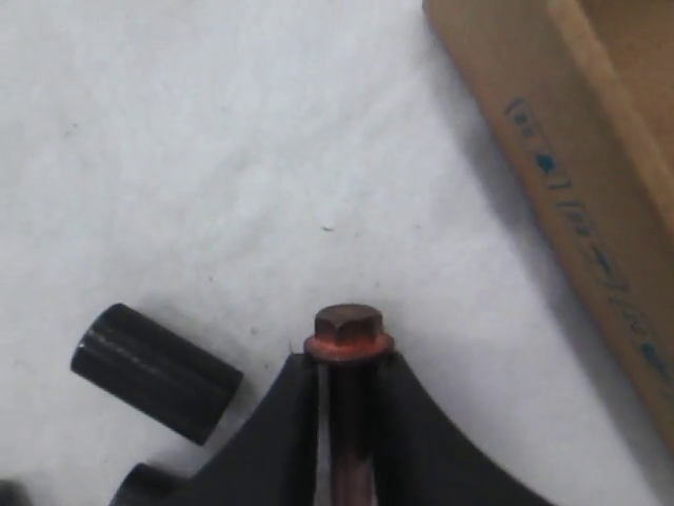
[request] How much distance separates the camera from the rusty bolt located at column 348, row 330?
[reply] 4 inches
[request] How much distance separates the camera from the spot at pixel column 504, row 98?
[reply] 4 inches
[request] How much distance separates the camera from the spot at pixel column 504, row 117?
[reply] 4 inches
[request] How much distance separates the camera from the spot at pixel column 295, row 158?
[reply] 5 inches
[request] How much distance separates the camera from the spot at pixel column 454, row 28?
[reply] 4 inches
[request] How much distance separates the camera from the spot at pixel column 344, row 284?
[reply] 5 inches
